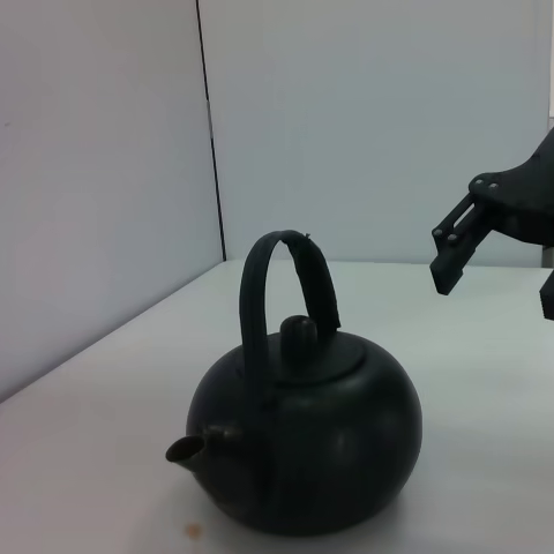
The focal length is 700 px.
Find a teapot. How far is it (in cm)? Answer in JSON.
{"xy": [304, 443], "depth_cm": 35.0}
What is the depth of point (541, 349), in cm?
59.1
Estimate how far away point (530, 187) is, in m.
0.40
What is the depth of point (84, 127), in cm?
64.5
